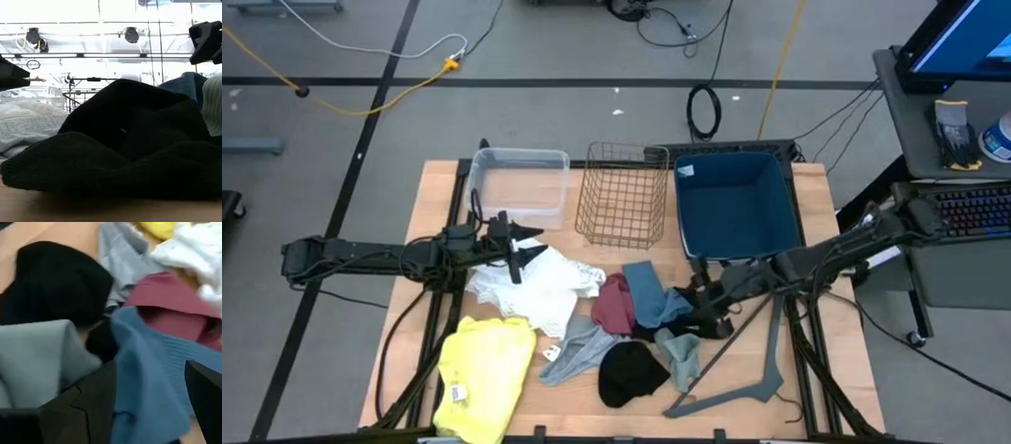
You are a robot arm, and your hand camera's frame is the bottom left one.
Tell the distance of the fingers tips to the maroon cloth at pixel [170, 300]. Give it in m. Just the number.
0.151

